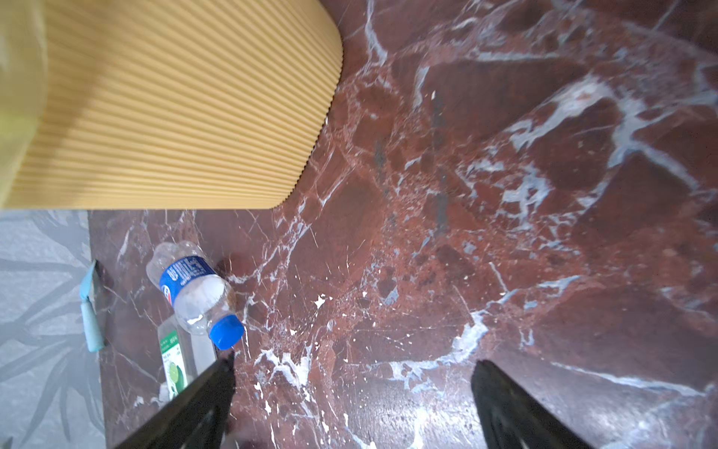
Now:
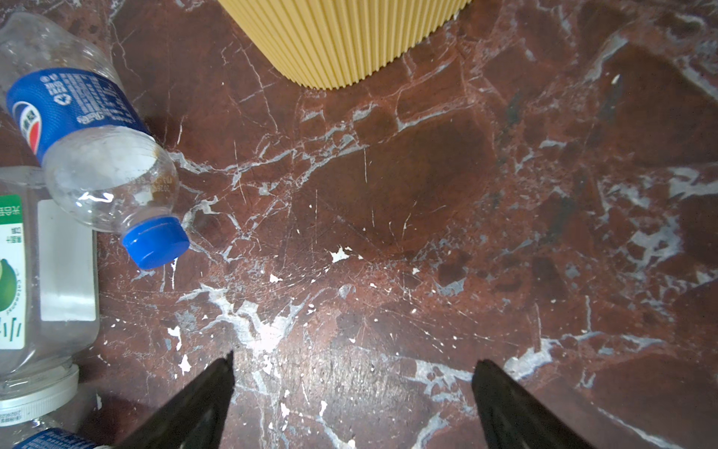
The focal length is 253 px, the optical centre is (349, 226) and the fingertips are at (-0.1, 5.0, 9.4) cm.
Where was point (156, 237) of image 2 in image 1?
[222, 328]
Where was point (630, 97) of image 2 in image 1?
[449, 100]
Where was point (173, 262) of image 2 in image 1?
[246, 341]
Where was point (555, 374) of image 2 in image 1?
[497, 341]
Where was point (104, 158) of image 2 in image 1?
[194, 297]
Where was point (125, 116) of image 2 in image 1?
[200, 271]
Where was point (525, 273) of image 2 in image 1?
[435, 264]
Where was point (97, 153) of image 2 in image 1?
[191, 296]
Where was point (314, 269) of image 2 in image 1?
[310, 317]
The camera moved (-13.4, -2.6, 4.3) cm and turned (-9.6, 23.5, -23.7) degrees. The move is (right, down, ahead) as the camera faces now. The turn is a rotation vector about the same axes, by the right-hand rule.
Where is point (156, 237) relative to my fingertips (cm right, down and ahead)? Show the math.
In image 1: (222, 328)
Lens distortion: small
With the camera's turn undone = (222, 328) rotated by (9.6, -23.5, 23.7) degrees = (20, 207)
Shift in x = 20 - 156 = -136 px
Pixels from centre = 20 - 349 = -329 px
Depth = (focal length · move right - pixels from centre · move ahead) / shift = (253 · (-13.4) - (-329) · 4.3) / (-136) = (-3390.2 - (-1414.7)) / (-136) = -1975.5 / (-136) = 14.5 cm
Right of the camera = (x - centre x) · depth / focal length = (156 - 349) · 14.5 / 253 = -11.1 cm
Down from the camera = (y - centre y) · depth / focal length = (237 - 226) · 14.5 / 253 = 0.6 cm
Offset = (right, down, depth) - fingertips = (-11.1, 0.6, 14.5) - (-0.1, 5.0, 9.4) = (-11.0, -4.4, 5.1) cm
Would closing now pinch that exact spot? no
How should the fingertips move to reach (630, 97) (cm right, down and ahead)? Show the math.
In image 1: (449, 100)
Lens distortion: small
With the camera's turn undone = (449, 100) rotated by (9.6, -23.5, 23.7) degrees = (395, 91)
Shift in x = 395 - 630 = -235 px
Pixels from centre = 395 - 349 = 46 px
Depth = (focal length · move right - pixels from centre · move ahead) / shift = (253 · (-13.4) - 46 · 4.3) / (-235) = (-3390.2 - 197.8) / (-235) = -3588 / (-235) = 15.3 cm
Right of the camera ≈ 17.0 cm
Down from the camera ≈ -7.3 cm
Offset = (right, down, depth) - fingertips = (17.0, -7.3, 15.3) - (-0.1, 5.0, 9.4) = (17.1, -12.3, 5.9) cm
Would closing now pinch that exact spot? no
